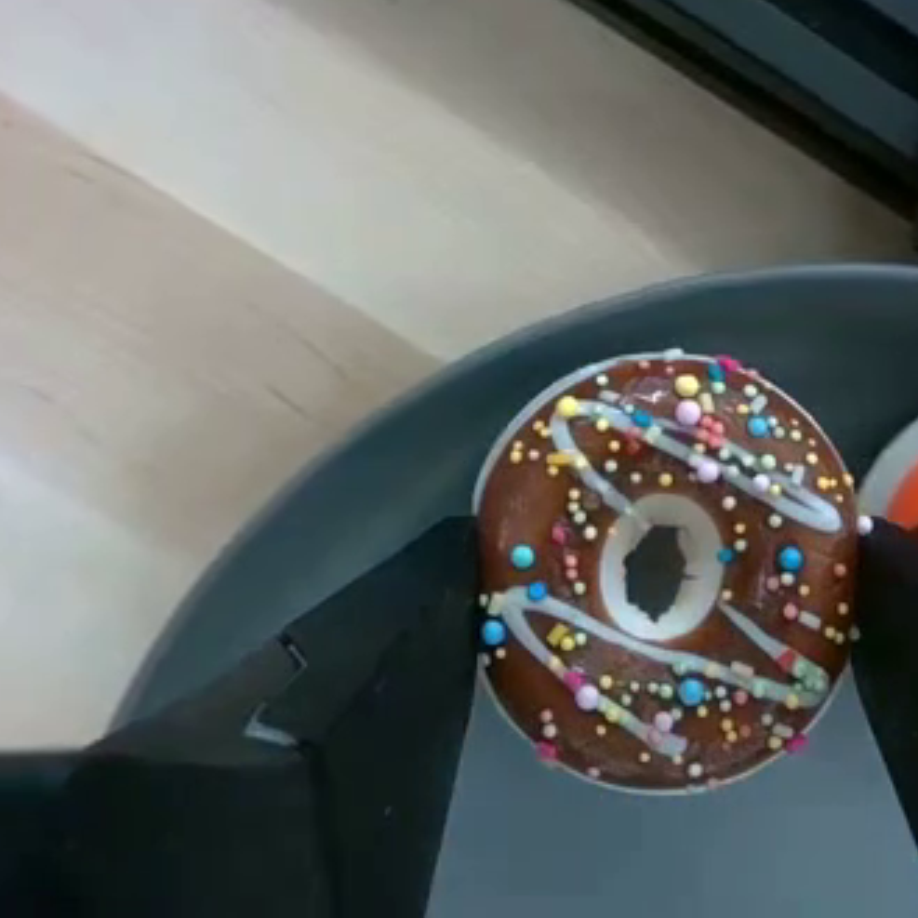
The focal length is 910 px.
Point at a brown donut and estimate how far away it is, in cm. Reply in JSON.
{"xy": [662, 500], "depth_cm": 9.8}
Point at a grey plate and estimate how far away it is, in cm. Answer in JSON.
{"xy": [871, 336], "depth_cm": 11.7}
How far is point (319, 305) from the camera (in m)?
0.13
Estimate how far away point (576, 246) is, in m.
0.13
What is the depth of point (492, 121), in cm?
12.8
